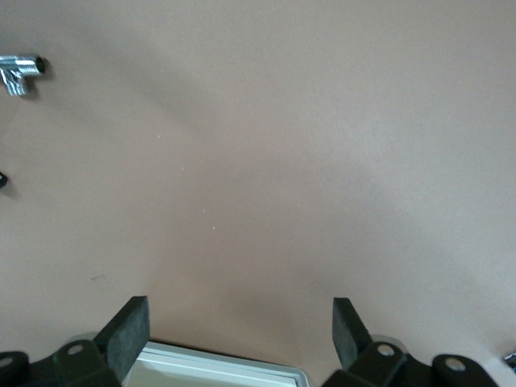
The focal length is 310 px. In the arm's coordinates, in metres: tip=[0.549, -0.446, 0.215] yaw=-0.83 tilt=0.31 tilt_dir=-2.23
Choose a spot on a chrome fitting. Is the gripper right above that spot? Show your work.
Chrome fitting: pixel (20, 73)
Where the gripper would land: (240, 178)
Error right in the picture: about -0.206 m
Error up in the picture: about 0.120 m
Picture right, in the arm's axes = (cos(yaw), sin(yaw)) = (cos(-0.83), sin(-0.83)) = (0.675, -0.738)
Picture up, in the arm's axes = (-sin(yaw), cos(yaw)) = (0.738, 0.675)
Move = error right * picture right + error up * picture up = -0.206 * (0.675, -0.738) + 0.120 * (0.738, 0.675) = (-0.050, 0.233) m
Goal = tip + move = (0.549, -0.446) + (-0.050, 0.233) = (0.499, -0.213) m
Distance to move = sqrt((-0.050)^2 + 0.233^2) = 0.238 m
Lined up (within 0.02 m)? 0.238 >= 0.02, so no
